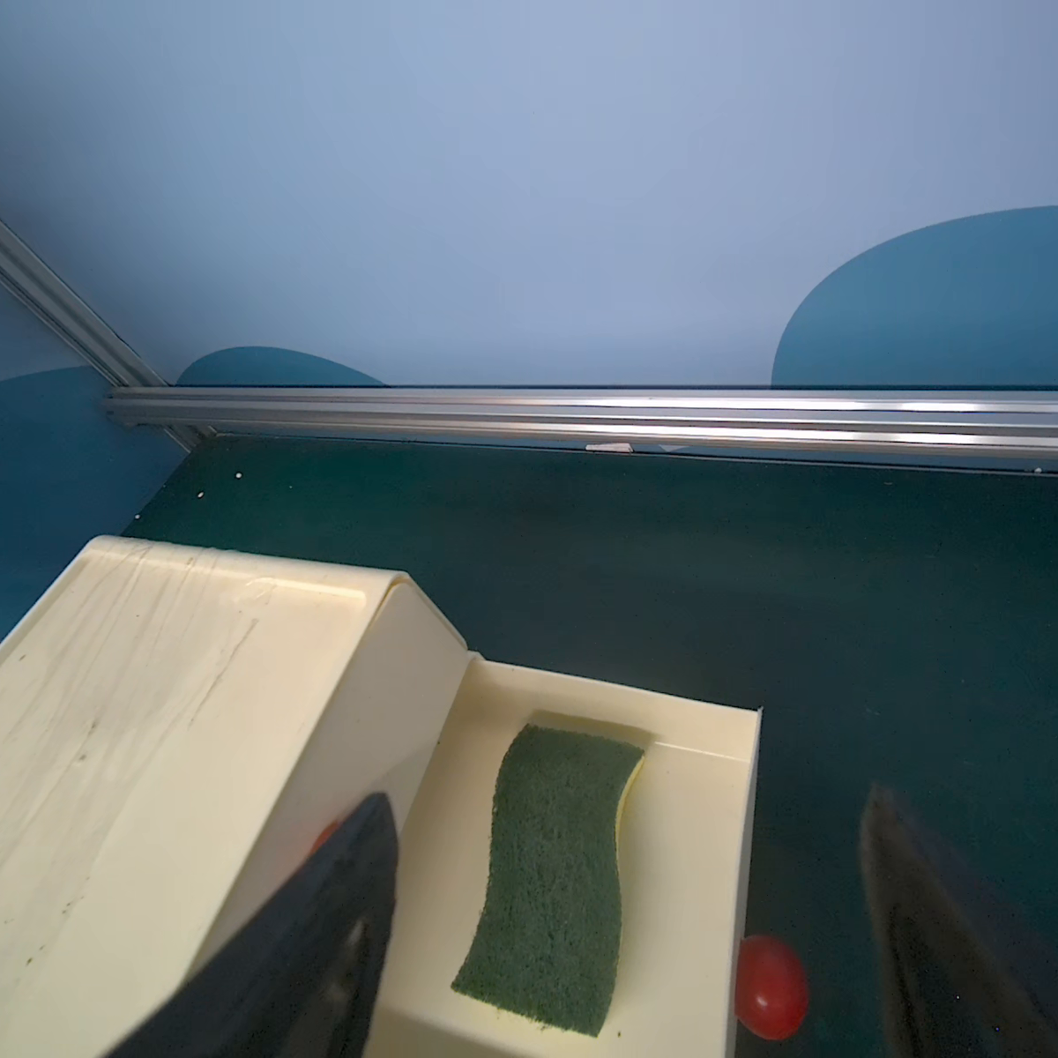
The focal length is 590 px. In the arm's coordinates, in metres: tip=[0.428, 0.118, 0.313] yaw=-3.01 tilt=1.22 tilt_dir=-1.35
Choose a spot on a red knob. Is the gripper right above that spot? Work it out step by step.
Red knob: pixel (773, 984)
Going straight down, the gripper lands at: (738, 986)
Error right in the image ≈ 0.014 m
Error up in the image ≈ 0.001 m
Image right, in the arm's axes = (cos(yaw), sin(yaw)) = (cos(-3.01), sin(-3.01)) = (-0.991, -0.131)
Image up, in the arm's axes = (-sin(yaw), cos(yaw)) = (0.131, -0.991)
Move = error right × image right + error up × image up = 0.014 × (-0.991, -0.131) + 0.001 × (0.131, -0.991) = (-0.014, -0.003) m
Goal = tip + move = (0.428, 0.118) + (-0.014, -0.003) = (0.414, 0.115) m
Distance to move = √((-0.014)² + (-0.003)²) = 0.014 m
Lined up (within 0.02 m)? 0.014 < 0.02, so yes
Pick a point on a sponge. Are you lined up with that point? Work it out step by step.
Sponge: pixel (557, 869)
Going straight down, the gripper lands at: (738, 986)
Error right in the image ≈ -0.080 m
Error up in the image ≈ 0.043 m
Image right, in the arm's axes = (cos(yaw), sin(yaw)) = (cos(-3.01), sin(-3.01)) = (-0.991, -0.131)
Image up, in the arm's axes = (-sin(yaw), cos(yaw)) = (0.131, -0.991)
Move = error right × image right + error up × image up = -0.080 × (-0.991, -0.131) + 0.043 × (0.131, -0.991) = (0.085, -0.032) m
Goal = tip + move = (0.428, 0.118) + (0.085, -0.032) = (0.513, 0.086) m
Distance to move = √(0.085² + (-0.032)²) = 0.091 m
Lined up (within 0.02 m)? 0.091 ≥ 0.02, so no
